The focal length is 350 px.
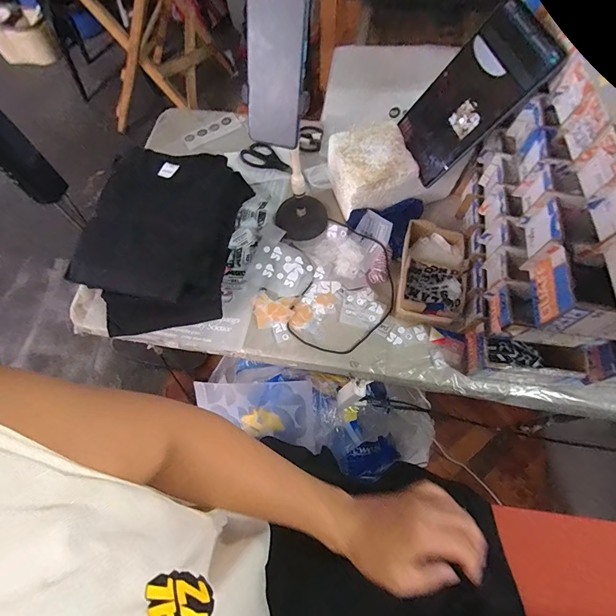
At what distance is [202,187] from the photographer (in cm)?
63.7

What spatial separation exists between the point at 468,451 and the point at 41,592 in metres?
1.411

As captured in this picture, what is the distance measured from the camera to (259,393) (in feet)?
2.693

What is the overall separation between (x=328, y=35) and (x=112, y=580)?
2.120 m

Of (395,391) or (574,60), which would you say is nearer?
(574,60)

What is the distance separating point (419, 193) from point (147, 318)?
57.9 centimetres

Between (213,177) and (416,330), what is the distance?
18.15 inches

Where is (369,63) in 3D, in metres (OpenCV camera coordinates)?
(0.167, -0.662, 1.001)

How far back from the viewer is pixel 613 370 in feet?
1.780

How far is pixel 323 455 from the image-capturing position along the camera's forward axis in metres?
0.508

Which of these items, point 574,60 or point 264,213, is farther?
point 264,213

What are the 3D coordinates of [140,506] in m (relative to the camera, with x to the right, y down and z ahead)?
(-0.100, 0.119, 0.205)

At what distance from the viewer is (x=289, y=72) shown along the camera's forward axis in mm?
478

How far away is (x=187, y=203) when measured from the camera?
627 millimetres

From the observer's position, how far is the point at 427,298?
2.155ft

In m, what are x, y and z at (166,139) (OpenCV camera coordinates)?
(-0.342, -0.404, 0.882)

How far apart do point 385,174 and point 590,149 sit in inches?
12.25

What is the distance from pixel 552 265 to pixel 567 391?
28.0 centimetres

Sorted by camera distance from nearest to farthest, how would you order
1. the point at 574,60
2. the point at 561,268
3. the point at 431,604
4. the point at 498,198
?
the point at 431,604
the point at 561,268
the point at 574,60
the point at 498,198

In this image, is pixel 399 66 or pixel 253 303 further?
pixel 399 66

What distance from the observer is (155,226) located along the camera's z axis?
0.624 m

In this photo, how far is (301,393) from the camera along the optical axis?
2.675ft

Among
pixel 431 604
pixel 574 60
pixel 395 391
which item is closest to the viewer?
pixel 431 604
